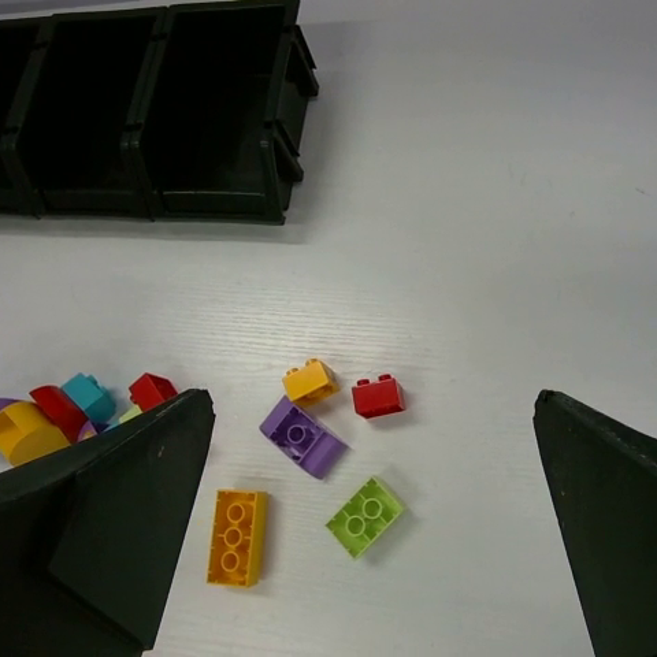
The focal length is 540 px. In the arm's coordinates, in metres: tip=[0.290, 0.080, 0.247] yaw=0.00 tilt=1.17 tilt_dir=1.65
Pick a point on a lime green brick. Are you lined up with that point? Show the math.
Lime green brick: at (372, 509)
Spot straight below the gripper: (444, 459)
Error right in the image ≈ -0.048 m
Error up in the image ≈ -0.034 m
Image right, in the arm's axes = (cos(yaw), sin(yaw)) = (cos(0.00), sin(0.00)) = (1.000, 0.000)
Image up, in the arm's axes = (-sin(yaw), cos(yaw)) = (0.000, 1.000)
Move = error right × image right + error up × image up = -0.048 × (1.000, 0.000) + (-0.034) × (0.000, 1.000) = (-0.048, -0.034) m
Goal = tip + move = (0.290, 0.080) + (-0.048, -0.034) = (0.242, 0.046) m
Distance to move = √((-0.048)² + (-0.034)²) = 0.059 m
Lined up (within 0.02 m)? 0.059 ≥ 0.02, so no
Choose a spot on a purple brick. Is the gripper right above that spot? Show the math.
Purple brick: at (312, 448)
Spot straight below the gripper: (444, 459)
Error right in the image ≈ -0.091 m
Error up in the image ≈ 0.008 m
Image right, in the arm's axes = (cos(yaw), sin(yaw)) = (cos(0.00), sin(0.00)) = (1.000, 0.000)
Image up, in the arm's axes = (-sin(yaw), cos(yaw)) = (0.000, 1.000)
Move = error right × image right + error up × image up = -0.091 × (1.000, 0.000) + 0.008 × (0.000, 1.000) = (-0.091, 0.008) m
Goal = tip + move = (0.290, 0.080) + (-0.091, 0.008) = (0.199, 0.088) m
Distance to move = √((-0.091)² + 0.008²) = 0.091 m
Lined up (within 0.02 m)? 0.091 ≥ 0.02, so no
